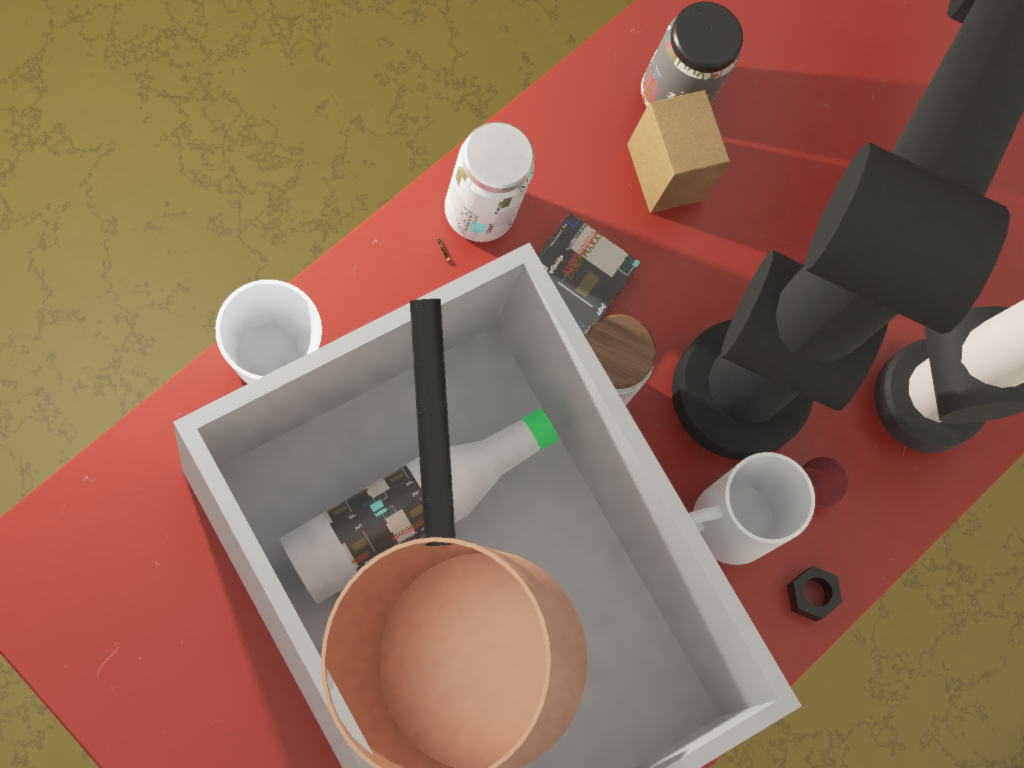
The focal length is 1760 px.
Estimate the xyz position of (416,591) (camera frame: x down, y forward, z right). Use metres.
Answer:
(0.156, 1.322, -0.072)

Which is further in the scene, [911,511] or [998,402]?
[911,511]

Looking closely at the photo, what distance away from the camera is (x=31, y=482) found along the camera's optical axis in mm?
2185

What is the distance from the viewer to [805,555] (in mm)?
1488

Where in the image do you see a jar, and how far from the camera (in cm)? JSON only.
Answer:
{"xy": [489, 181], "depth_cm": 139.4}

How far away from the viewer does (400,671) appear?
1.316 m

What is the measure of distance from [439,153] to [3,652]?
1.165m

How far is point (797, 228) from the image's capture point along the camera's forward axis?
1563 millimetres

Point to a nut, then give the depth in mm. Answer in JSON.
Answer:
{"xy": [828, 588], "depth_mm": 1470}

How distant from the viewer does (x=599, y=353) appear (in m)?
1.373

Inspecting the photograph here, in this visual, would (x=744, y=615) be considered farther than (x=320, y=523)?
No

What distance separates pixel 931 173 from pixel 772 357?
9.18 inches

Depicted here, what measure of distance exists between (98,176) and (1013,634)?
134.1 cm

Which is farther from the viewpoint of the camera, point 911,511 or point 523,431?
point 911,511

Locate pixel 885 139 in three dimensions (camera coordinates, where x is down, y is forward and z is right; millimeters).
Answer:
(-222, 1598, 339)

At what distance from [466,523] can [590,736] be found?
20.0 cm

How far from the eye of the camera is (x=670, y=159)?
1.461m

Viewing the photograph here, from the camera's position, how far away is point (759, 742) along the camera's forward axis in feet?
7.320

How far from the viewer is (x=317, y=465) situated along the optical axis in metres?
1.445
